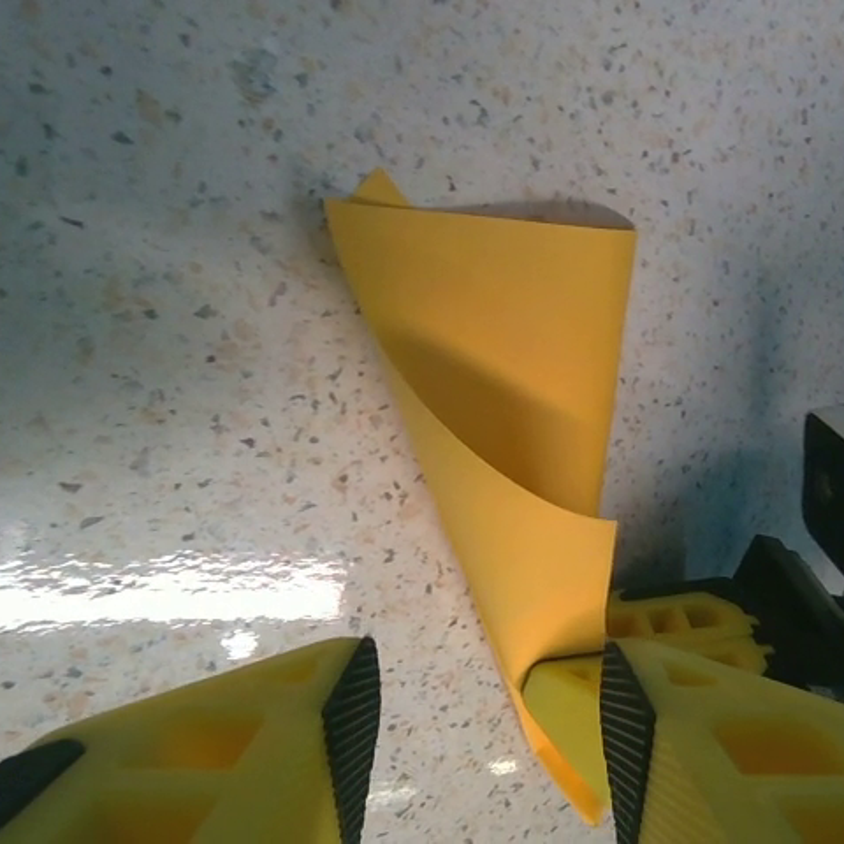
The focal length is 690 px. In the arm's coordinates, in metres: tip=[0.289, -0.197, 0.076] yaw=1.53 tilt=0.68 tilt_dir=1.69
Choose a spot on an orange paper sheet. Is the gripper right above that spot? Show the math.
Orange paper sheet: at (493, 315)
Where the gripper would land: (292, 495)
Offset right in the image ≈ 0.048 m
Offset up in the image ≈ 0.032 m
Image right, in the arm's axes = (cos(yaw), sin(yaw)) = (cos(1.53), sin(1.53)) = (0.041, 0.999)
Image up, in the arm's axes = (-sin(yaw), cos(yaw)) = (-0.999, 0.041)
Move = offset right × image right + offset up × image up = 0.048 × (0.041, 0.999) + 0.032 × (-0.999, 0.041) = (-0.030, 0.049) m
Target = tip + move = (0.289, -0.197) + (-0.030, 0.049) = (0.259, -0.148) m
Length of the move = √((-0.030)² + 0.049²) = 0.057 m
Lined up (within 0.02 m)? 0.057 ≥ 0.02, so no
